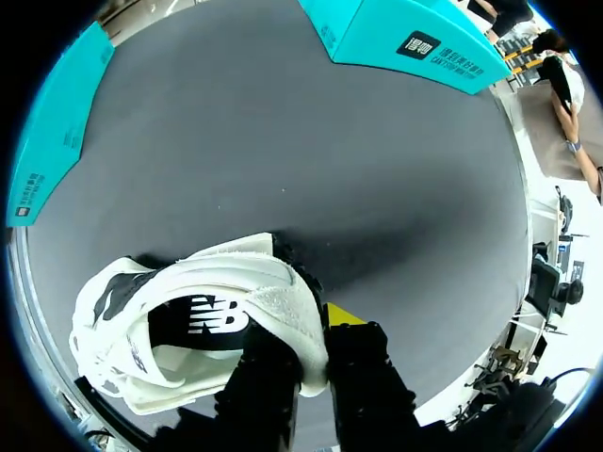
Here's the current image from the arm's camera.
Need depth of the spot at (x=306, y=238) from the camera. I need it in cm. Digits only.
19.8

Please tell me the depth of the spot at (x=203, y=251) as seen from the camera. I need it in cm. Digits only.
17.2

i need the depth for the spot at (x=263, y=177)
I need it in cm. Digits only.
18.6

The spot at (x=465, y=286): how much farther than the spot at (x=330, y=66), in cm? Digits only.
6.5

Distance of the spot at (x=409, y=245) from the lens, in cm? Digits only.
22.6

